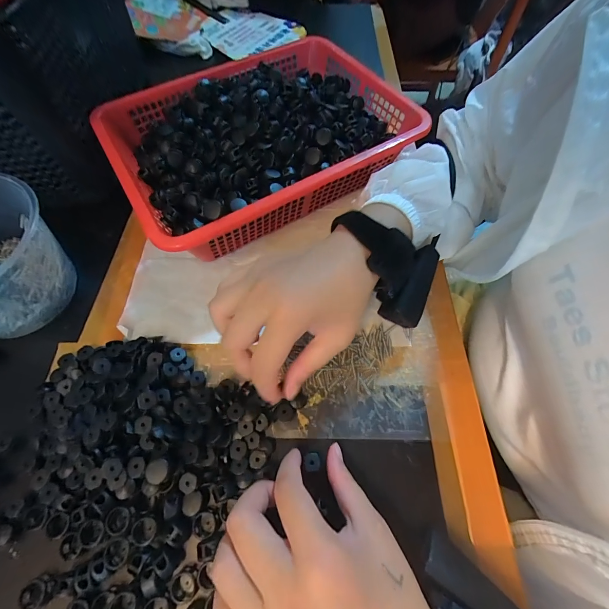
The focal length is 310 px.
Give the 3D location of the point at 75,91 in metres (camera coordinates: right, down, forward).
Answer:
(-0.215, -0.200, 0.291)

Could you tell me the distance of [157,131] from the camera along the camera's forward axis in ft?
1.129

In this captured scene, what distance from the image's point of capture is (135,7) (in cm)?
50.9

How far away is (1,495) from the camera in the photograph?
0.240m

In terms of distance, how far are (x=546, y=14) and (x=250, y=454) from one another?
9.379 feet

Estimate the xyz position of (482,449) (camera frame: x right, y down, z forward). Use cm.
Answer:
(14.3, 11.6, 24.9)

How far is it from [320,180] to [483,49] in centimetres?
120.1

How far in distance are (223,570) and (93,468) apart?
0.127m

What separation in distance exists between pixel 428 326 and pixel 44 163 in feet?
1.309

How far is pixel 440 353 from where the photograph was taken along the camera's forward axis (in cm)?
28.2

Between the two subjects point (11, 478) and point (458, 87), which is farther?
point (458, 87)

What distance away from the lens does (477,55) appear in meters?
1.032

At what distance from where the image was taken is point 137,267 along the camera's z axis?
1.080ft

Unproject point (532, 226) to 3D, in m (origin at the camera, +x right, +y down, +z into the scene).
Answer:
(0.127, -0.044, 0.174)

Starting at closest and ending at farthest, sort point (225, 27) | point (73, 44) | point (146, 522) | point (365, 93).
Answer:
point (146, 522)
point (73, 44)
point (365, 93)
point (225, 27)

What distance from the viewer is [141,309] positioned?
0.302 meters

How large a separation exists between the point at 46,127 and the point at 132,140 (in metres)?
0.084

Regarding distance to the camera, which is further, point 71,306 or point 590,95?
point 71,306

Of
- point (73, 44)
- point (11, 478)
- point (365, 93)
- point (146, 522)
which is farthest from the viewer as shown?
point (365, 93)

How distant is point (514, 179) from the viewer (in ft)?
0.812

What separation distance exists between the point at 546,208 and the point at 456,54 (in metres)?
1.307

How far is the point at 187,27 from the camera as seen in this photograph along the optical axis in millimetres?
529

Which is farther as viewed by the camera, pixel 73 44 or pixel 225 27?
pixel 225 27
